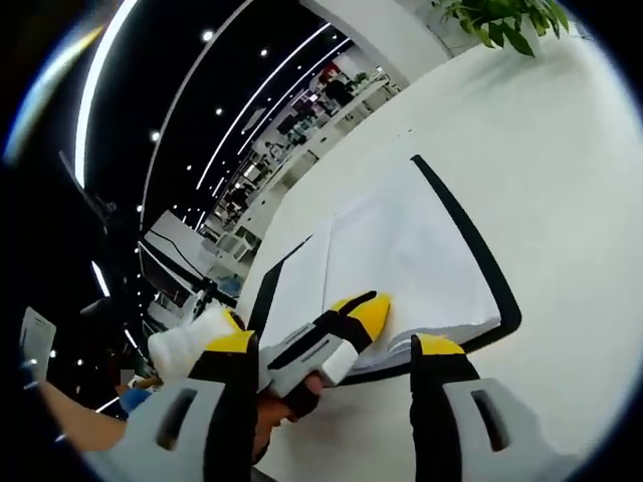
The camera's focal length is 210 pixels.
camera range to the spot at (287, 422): 0.190 metres
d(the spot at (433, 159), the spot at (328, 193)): 0.338 metres
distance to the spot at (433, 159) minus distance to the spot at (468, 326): 0.168 metres
